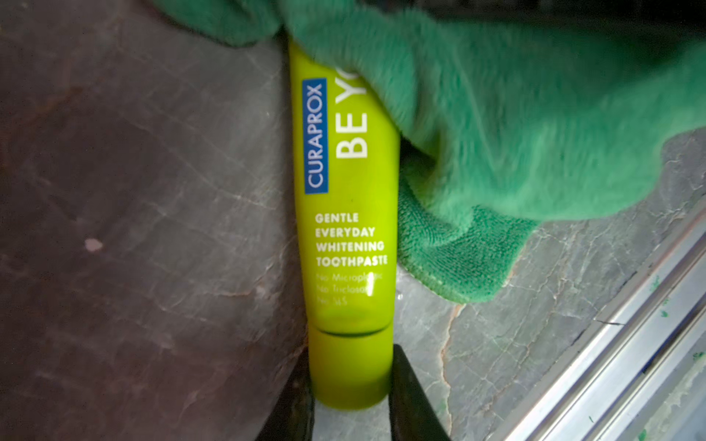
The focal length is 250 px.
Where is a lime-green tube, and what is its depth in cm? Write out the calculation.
Position in the image: (346, 135)
Edge pixels: (343, 70), (355, 408)
Apparent size = sqrt((355 - 343)^2 + (408 - 70)^2) = 338 px
Physical size: about 9.8 cm
Depth = focal length * physical size / apparent size = 250 * 9.8 / 338 = 7.2 cm
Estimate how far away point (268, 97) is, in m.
0.09
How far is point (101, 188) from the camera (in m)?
0.08
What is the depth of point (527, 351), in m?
0.12
